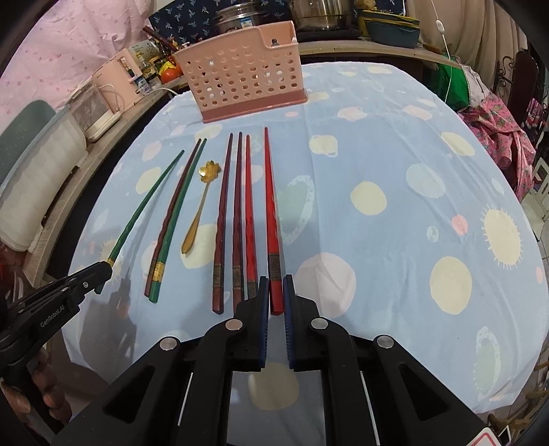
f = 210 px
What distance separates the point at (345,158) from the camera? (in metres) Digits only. 0.204
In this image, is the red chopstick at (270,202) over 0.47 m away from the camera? Nope.
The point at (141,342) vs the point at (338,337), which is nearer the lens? point at (338,337)
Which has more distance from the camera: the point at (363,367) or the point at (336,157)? point at (336,157)
